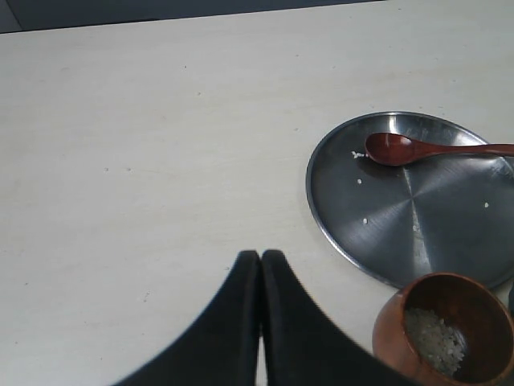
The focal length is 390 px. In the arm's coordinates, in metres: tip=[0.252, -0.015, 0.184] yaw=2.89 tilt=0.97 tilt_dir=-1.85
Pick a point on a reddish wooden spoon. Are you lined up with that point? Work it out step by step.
Reddish wooden spoon: at (389, 149)
Where the gripper would land if lowered straight down: (248, 380)
Error right in the picture ~ 0.141 m
Error up in the picture ~ 0.209 m
Picture right, in the arm's axes = (cos(yaw), sin(yaw)) = (cos(2.89), sin(2.89)) = (-0.969, 0.249)
Picture up, in the arm's axes = (-sin(yaw), cos(yaw)) = (-0.249, -0.969)
Move = error right * picture right + error up * picture up = 0.141 * (-0.969, 0.249) + 0.209 * (-0.249, -0.969) = (-0.189, -0.167) m
Goal = tip + move = (0.252, -0.015) + (-0.189, -0.167) = (0.063, -0.182) m
Distance to move = sqrt((-0.189)**2 + (-0.167)**2) = 0.252 m
Lined up (within 0.02 m)? 0.252 >= 0.02, so no
